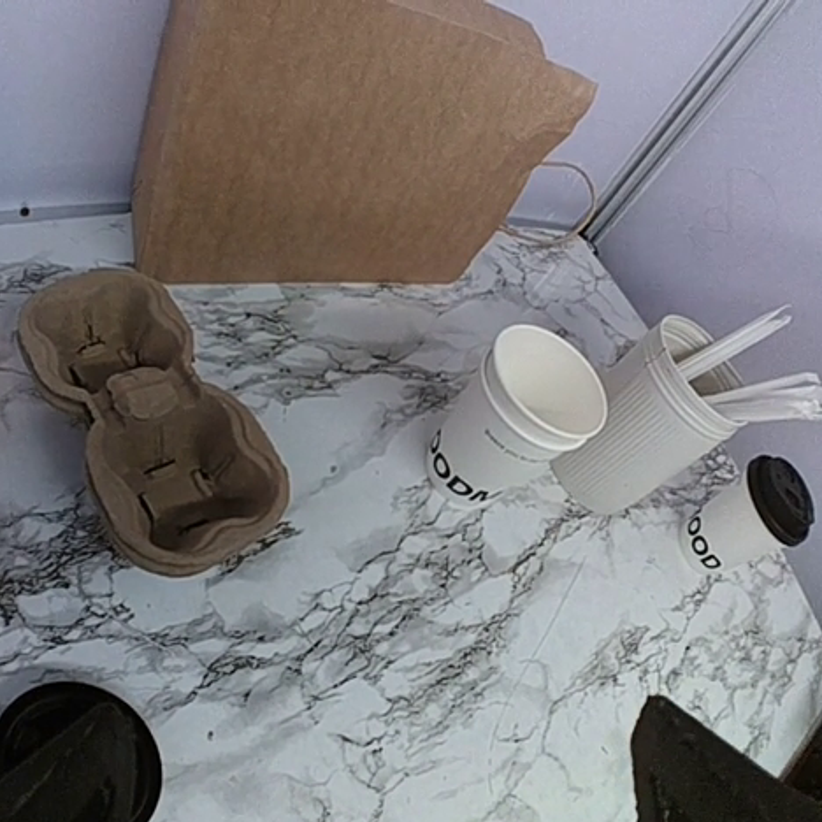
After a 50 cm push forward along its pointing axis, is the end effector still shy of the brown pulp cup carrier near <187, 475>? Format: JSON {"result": false}
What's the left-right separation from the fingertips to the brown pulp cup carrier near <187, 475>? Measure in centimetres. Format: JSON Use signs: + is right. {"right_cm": -11.9}
